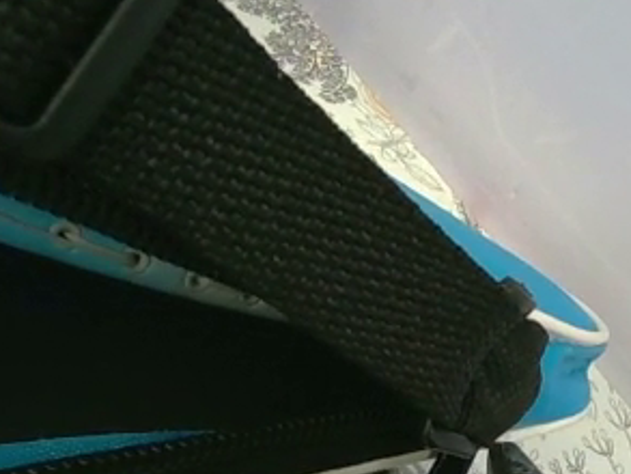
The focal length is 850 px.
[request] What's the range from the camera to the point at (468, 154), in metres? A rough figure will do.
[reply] 0.41 metres or so.
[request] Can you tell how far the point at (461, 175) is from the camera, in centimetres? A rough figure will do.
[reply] I'd say 41 centimetres.
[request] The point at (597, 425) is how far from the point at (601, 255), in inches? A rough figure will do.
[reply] Best guess: 3 inches.
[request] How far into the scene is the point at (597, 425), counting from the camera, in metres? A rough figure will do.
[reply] Maybe 0.35 metres.
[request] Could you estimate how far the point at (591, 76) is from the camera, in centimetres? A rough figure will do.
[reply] It's roughly 35 centimetres from the lens.
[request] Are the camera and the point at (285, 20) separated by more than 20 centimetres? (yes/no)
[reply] Yes
